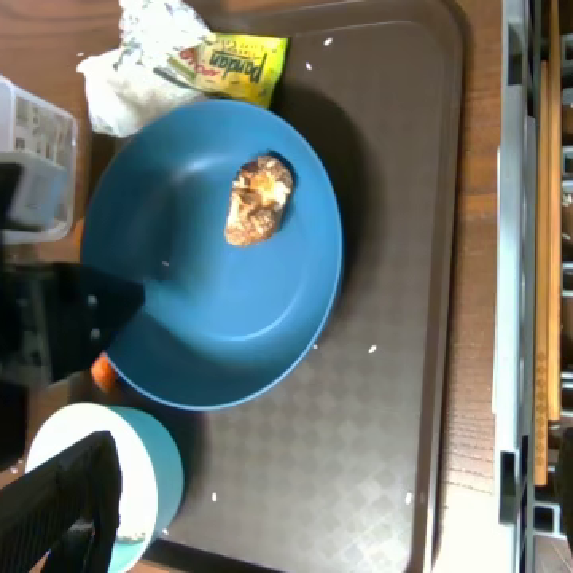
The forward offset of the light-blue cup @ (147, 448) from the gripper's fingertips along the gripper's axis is 198 mm.
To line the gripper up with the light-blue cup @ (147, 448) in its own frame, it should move 133 mm to the left and 174 mm down.
